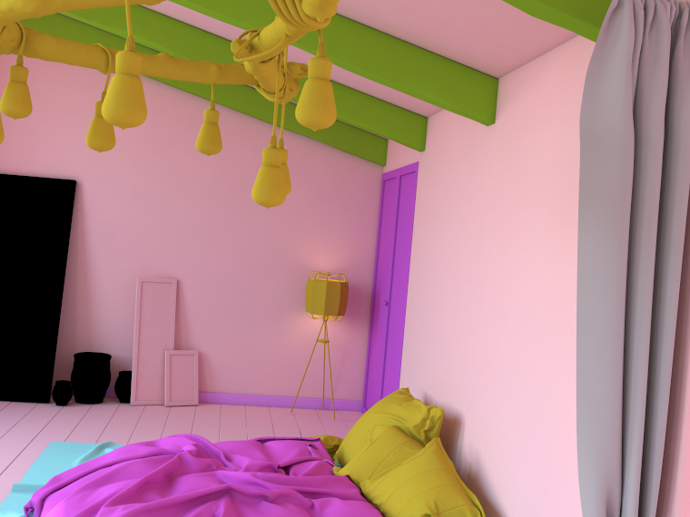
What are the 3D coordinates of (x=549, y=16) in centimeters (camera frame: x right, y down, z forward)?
(78, -92, 303)

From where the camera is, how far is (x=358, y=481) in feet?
16.2

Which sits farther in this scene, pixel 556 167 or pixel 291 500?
pixel 291 500

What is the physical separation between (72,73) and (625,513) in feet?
23.3

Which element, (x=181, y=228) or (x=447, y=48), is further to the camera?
(x=181, y=228)

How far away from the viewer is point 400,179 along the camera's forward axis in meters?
7.75

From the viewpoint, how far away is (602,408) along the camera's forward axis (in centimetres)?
280

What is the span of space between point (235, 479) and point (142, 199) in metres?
4.34

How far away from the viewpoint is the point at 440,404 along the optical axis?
5713 mm

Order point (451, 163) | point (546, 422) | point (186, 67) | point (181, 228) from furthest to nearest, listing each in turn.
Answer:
point (181, 228), point (451, 163), point (546, 422), point (186, 67)

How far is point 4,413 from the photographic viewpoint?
735 centimetres

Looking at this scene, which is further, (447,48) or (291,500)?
(447,48)

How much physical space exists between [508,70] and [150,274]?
4.86m

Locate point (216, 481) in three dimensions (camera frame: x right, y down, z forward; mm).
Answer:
(-739, 1281, 4658)

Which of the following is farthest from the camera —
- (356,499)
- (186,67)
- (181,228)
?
(181,228)

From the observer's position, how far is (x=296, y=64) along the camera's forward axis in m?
3.14

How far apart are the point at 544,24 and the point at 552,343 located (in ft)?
5.05

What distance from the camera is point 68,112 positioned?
8175mm

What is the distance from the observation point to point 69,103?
322 inches

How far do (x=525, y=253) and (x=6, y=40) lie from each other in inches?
109

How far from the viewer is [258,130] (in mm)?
8453

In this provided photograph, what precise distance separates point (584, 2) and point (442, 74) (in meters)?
2.01

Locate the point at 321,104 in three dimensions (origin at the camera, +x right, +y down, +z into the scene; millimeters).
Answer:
(-55, -368, 1918)
